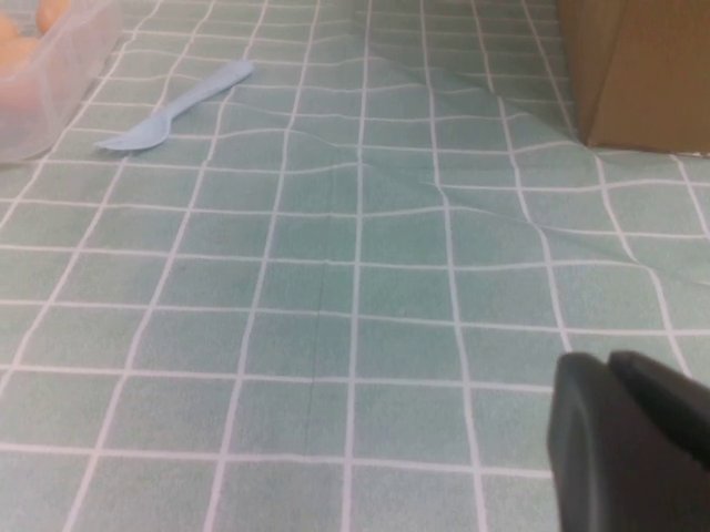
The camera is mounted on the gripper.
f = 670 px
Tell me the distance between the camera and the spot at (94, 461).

approx. 25.1 centimeters

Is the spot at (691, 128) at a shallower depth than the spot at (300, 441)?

no

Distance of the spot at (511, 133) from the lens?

approx. 43.7 centimeters

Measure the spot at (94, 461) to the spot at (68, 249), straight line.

approx. 13.2 centimeters

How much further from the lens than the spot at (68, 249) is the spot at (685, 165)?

approx. 6.7 centimeters

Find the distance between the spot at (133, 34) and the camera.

approx. 54.2 centimeters

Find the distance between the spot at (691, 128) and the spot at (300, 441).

approx. 30.8 centimeters

